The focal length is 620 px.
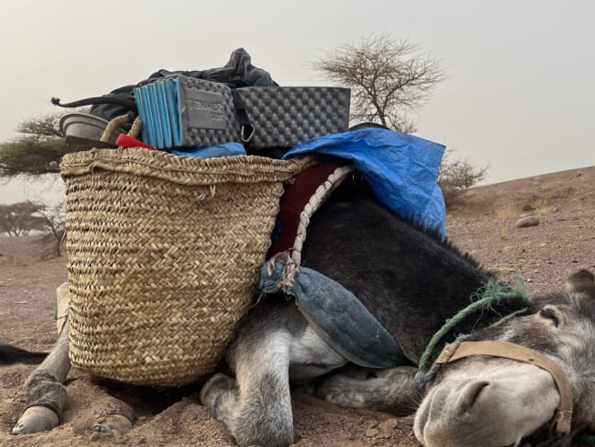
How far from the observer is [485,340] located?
2.17 meters

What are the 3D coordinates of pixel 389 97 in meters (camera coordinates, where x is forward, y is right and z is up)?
(18.54, 2.77, 3.75)

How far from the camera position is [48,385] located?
2.94 metres

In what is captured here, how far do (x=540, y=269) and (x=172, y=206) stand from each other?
462 centimetres

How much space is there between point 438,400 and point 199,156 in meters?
1.66

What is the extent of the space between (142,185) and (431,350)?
1.36m

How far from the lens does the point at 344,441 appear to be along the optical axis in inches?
88.2

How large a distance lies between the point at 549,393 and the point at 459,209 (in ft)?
55.2

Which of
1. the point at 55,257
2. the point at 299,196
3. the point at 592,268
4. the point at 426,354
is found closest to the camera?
the point at 426,354

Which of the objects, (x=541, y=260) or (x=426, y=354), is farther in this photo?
(x=541, y=260)

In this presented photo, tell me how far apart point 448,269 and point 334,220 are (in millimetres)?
608

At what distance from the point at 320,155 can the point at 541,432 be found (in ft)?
5.88

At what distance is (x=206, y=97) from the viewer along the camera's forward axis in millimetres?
3044

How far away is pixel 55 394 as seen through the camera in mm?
2863

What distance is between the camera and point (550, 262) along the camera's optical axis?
6.40 metres

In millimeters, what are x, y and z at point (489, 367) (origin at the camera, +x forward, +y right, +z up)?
(1889, 605, -451)

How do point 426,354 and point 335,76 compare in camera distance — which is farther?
point 335,76

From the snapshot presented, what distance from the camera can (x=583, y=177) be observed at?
1942 cm

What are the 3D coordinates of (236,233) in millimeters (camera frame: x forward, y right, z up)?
(2732, -270, -45)

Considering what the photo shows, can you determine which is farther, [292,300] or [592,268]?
[592,268]

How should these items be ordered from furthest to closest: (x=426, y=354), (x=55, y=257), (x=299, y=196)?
(x=55, y=257)
(x=299, y=196)
(x=426, y=354)

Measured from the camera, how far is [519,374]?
1.74 m

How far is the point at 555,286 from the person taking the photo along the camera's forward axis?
17.0 feet
